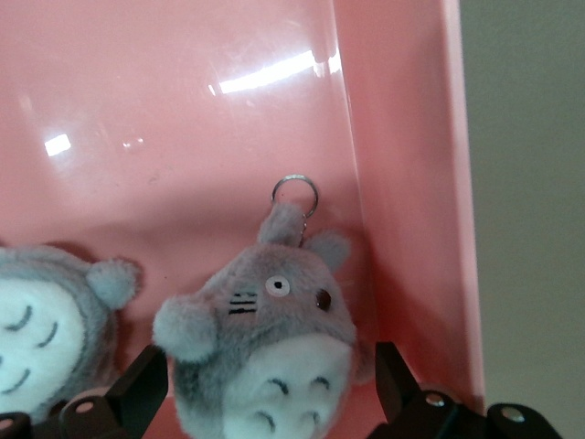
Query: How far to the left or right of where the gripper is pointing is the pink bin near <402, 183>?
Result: Right by 4.9 centimeters
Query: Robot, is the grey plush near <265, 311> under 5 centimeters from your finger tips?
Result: Yep
